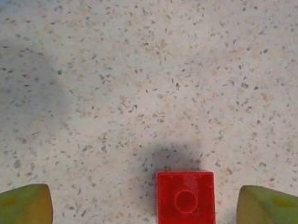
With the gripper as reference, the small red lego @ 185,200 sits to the right.
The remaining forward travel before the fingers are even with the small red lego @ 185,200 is 6.5cm.
